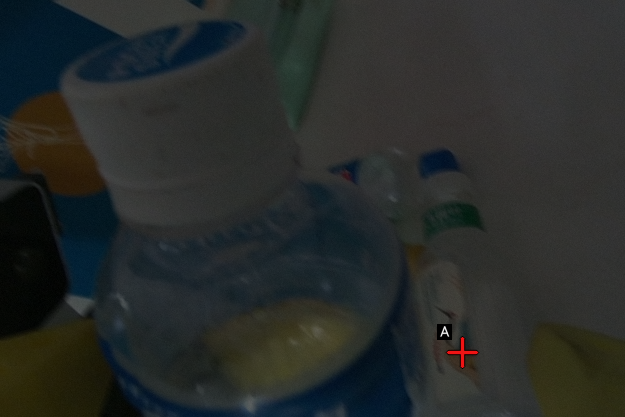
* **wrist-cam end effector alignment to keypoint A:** 76 millimeters to the right, 104 millimeters down
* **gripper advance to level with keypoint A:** 92 millimeters
